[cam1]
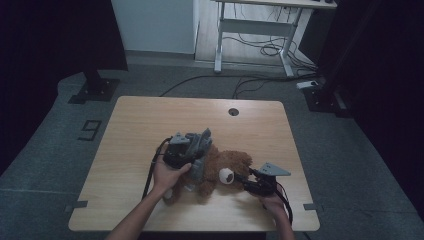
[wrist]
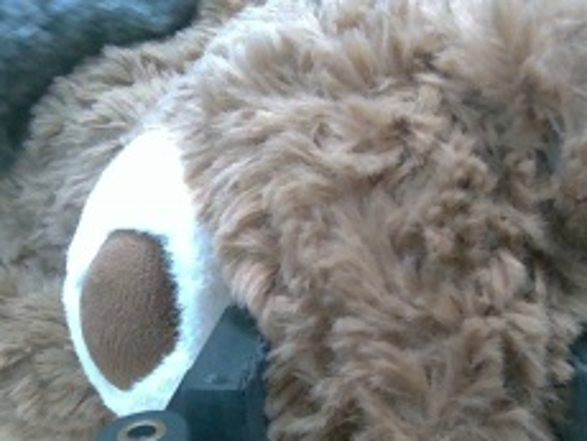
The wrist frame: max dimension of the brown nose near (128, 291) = 1 inch
